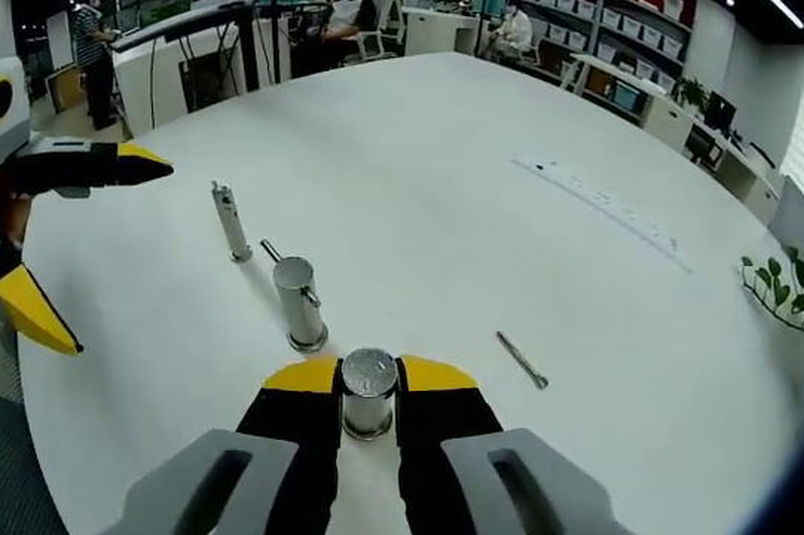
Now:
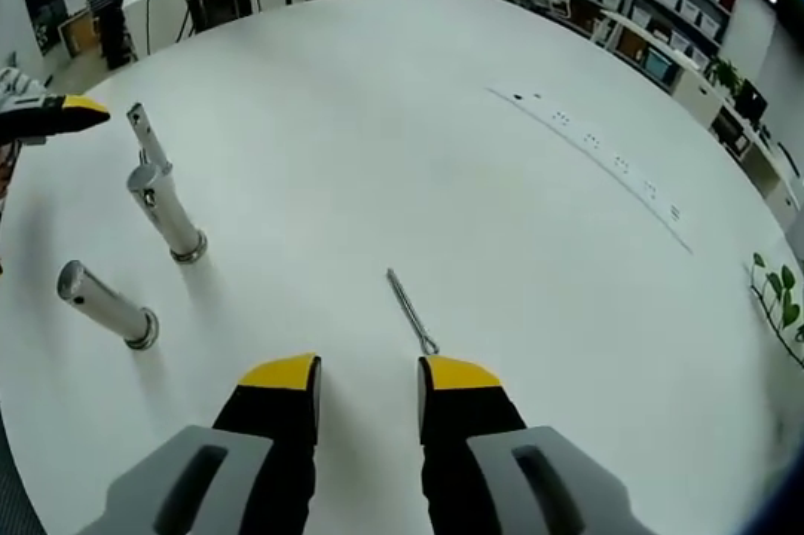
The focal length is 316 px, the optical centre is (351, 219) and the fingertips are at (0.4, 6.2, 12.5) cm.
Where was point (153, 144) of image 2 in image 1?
[232, 221]
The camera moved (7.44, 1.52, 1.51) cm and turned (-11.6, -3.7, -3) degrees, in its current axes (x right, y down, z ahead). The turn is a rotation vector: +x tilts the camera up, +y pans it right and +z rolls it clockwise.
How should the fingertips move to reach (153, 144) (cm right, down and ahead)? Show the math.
In image 1: (232, 221)
Lens distortion: too large to triangulate
Depth by eye ≈ 19.8 cm
Right of the camera ≈ -14.9 cm
Down from the camera ≈ -5.6 cm
Offset = (right, down, depth) - fingertips = (-14.9, -5.6, 19.8) - (0.4, 6.2, 12.5) = (-15.3, -11.8, 7.3) cm
Between the fingers? no
